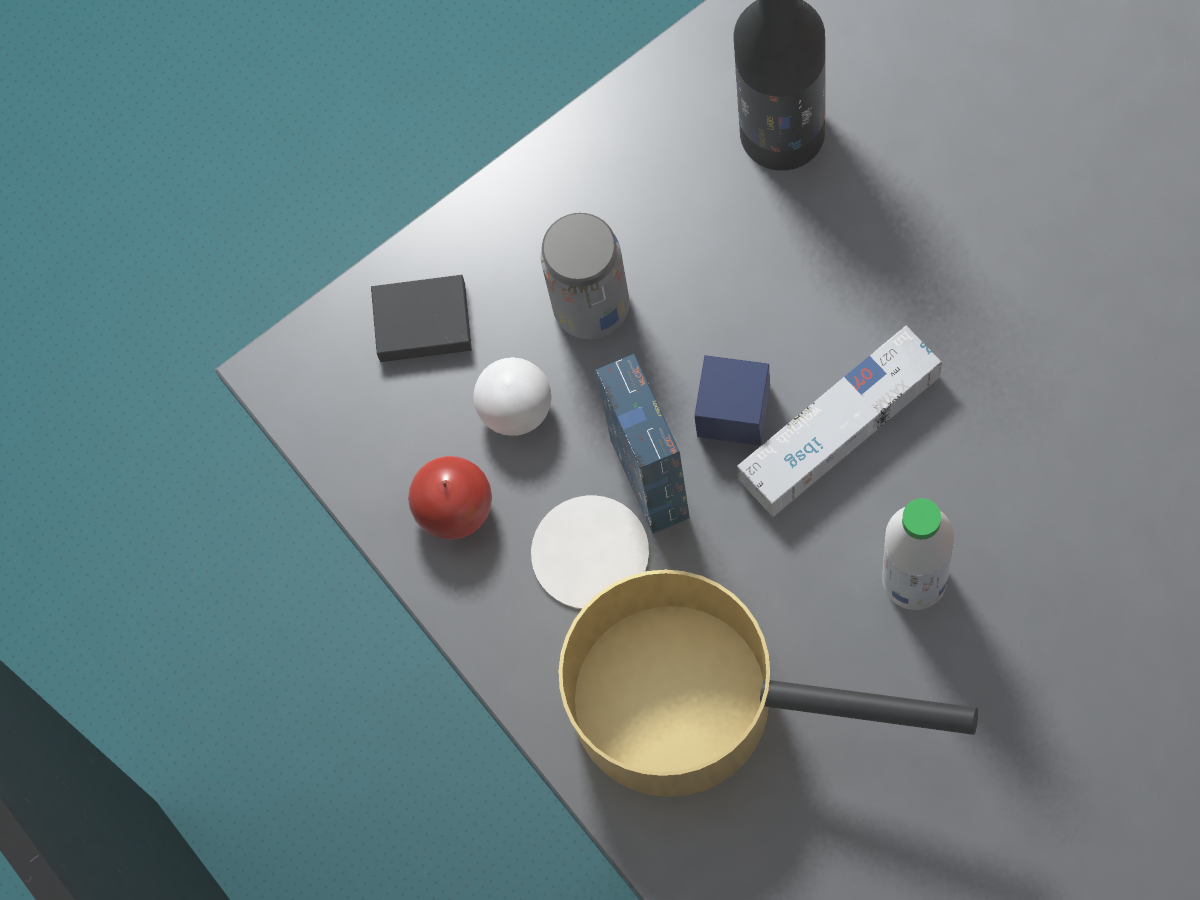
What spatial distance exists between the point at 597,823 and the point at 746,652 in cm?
18.9

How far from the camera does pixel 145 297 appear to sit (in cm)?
353.5

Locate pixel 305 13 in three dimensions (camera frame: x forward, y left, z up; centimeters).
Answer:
(364.7, 38.0, 56.4)

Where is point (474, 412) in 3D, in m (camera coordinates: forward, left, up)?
(2.451, 0.109, 0.033)

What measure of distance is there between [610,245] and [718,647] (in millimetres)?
347

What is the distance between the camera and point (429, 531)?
237.9 centimetres

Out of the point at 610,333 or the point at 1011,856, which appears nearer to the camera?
the point at 1011,856

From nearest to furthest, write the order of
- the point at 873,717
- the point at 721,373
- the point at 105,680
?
the point at 873,717, the point at 721,373, the point at 105,680

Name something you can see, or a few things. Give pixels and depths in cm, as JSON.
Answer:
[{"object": "block", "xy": [732, 400], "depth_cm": 237.8}, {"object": "box", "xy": [421, 318], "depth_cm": 245.8}]

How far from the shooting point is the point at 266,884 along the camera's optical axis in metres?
3.285

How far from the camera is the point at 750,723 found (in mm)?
2340

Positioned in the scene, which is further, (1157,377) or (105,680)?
(105,680)

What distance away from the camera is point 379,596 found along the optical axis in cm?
338.7

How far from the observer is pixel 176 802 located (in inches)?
130.89

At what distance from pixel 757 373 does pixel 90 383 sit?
4.450 ft

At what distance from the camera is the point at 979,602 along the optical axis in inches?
93.02

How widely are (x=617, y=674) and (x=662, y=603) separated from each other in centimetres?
7.0

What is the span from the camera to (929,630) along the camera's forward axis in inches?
92.85
